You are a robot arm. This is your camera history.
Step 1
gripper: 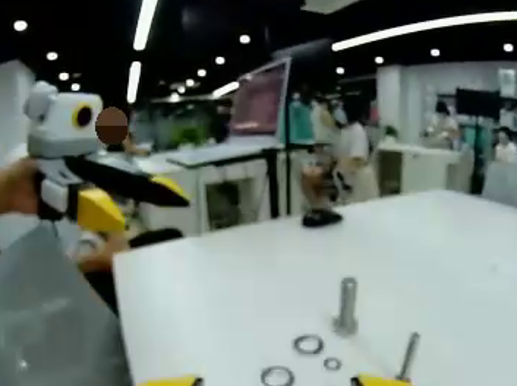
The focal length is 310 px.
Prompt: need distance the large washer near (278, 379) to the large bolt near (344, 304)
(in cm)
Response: 11 centimeters

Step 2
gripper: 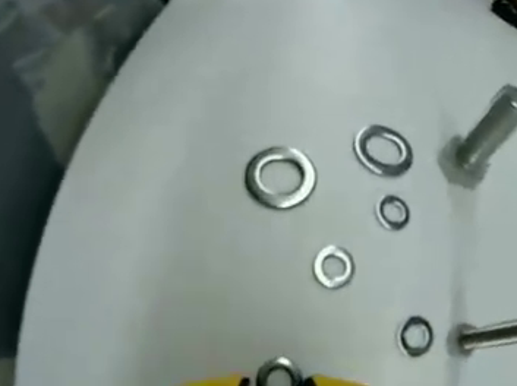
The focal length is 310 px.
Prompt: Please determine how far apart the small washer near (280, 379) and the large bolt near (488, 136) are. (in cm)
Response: 16 centimeters

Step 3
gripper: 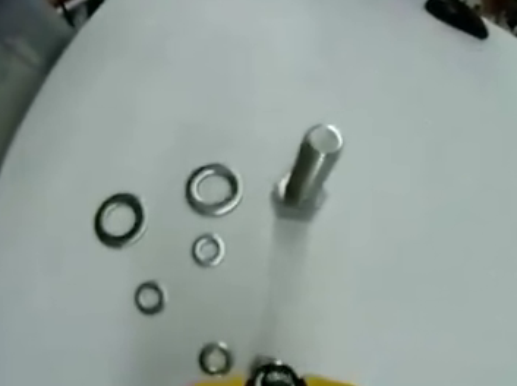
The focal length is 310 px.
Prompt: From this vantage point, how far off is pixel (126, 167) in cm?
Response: 20 centimeters

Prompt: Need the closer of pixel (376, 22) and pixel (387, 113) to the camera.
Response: pixel (387, 113)

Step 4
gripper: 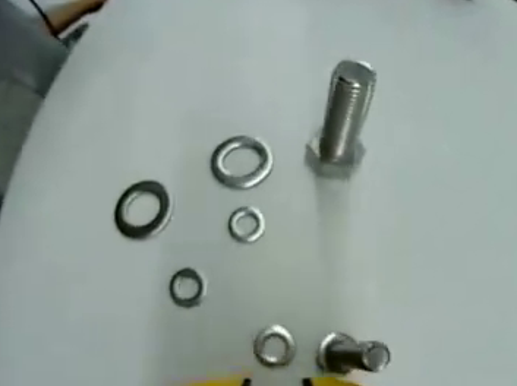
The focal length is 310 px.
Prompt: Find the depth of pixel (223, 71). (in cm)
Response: 22 centimeters

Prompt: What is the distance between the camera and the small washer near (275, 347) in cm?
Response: 13 centimeters

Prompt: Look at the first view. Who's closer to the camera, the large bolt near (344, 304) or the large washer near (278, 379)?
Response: the large washer

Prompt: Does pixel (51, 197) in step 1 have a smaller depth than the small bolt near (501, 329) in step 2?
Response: no

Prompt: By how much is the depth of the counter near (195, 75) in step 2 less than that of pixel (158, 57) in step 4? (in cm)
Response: 3 centimeters

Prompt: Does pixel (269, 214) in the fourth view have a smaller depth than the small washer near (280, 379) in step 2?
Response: no

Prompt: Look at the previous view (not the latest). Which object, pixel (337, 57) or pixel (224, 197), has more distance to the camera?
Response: pixel (337, 57)

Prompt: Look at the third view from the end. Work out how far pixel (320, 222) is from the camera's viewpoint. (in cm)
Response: 15 centimeters

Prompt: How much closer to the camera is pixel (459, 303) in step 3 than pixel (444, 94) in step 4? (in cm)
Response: 3 centimeters

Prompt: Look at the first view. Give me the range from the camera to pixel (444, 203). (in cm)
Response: 87 centimeters

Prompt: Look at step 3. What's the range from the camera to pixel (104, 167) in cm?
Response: 20 centimeters

